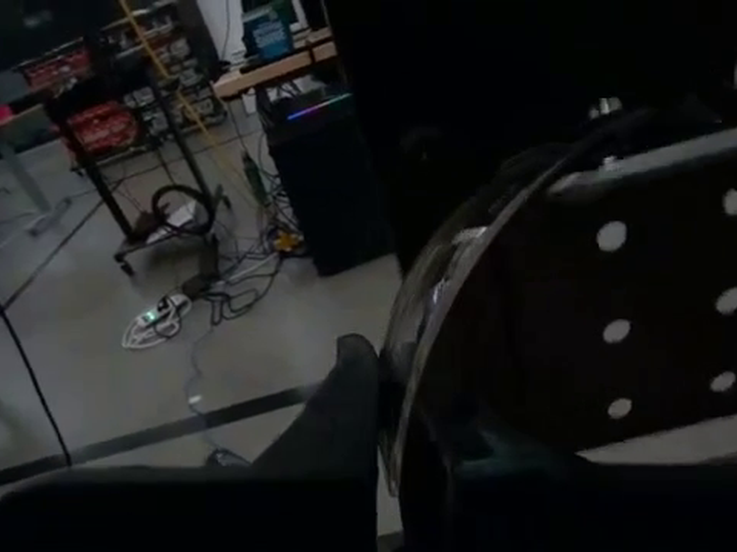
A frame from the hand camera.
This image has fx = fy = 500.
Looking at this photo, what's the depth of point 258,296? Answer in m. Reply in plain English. In camera coordinates, point 258,296 has a depth of 1.857 m.
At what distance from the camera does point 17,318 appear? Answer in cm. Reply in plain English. Point 17,318 lies at roughly 236.8 cm from the camera.
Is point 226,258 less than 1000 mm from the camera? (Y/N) N
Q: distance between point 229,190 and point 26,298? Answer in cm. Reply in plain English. The real-world distance between point 229,190 and point 26,298 is approximately 123.8 cm.
